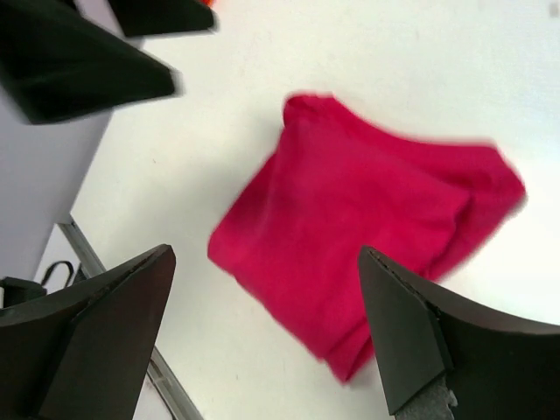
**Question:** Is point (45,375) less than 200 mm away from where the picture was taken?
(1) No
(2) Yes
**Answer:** (2) Yes

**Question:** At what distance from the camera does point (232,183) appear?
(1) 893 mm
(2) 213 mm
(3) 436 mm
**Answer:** (3) 436 mm

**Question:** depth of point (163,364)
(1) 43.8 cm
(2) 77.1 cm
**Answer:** (1) 43.8 cm

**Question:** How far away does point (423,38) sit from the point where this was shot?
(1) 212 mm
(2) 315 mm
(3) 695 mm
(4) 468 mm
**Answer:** (2) 315 mm

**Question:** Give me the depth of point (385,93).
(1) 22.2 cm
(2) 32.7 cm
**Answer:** (2) 32.7 cm

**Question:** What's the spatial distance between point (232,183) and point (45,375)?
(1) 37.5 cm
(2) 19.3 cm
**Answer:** (1) 37.5 cm

